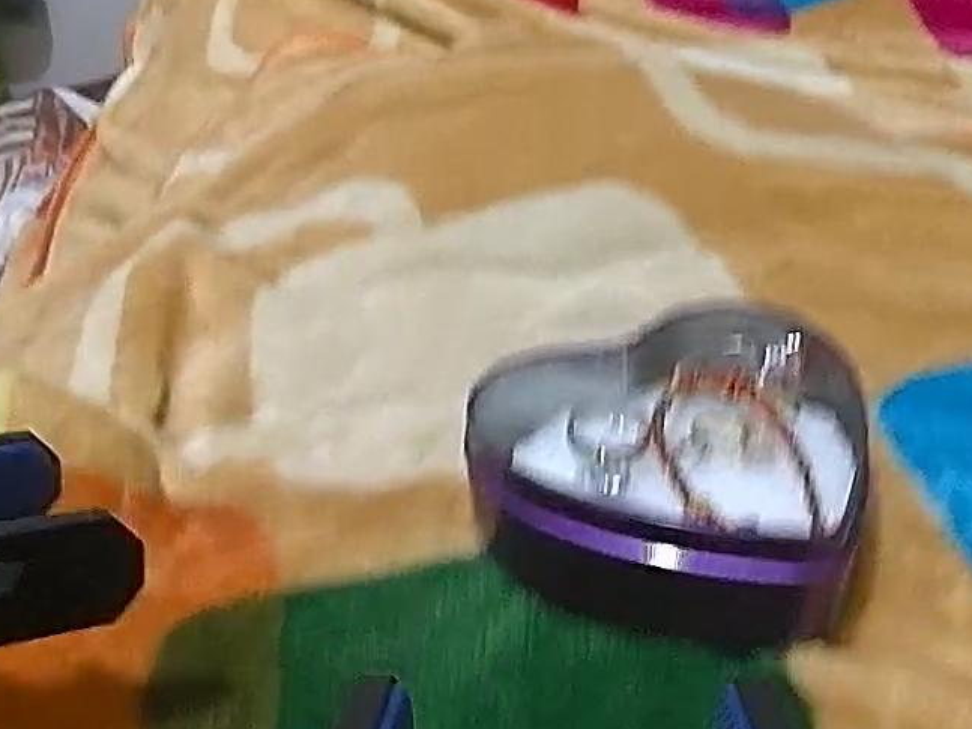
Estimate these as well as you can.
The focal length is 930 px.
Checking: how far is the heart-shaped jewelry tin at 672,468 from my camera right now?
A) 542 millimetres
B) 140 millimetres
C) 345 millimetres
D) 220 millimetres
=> D) 220 millimetres
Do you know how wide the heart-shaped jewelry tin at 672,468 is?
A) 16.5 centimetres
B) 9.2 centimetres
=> B) 9.2 centimetres
